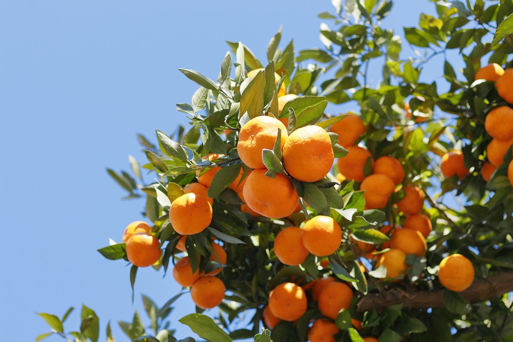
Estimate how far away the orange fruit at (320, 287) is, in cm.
292.3
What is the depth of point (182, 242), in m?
2.799
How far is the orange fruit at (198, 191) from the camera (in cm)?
272.3
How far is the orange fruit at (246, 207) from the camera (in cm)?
280.0
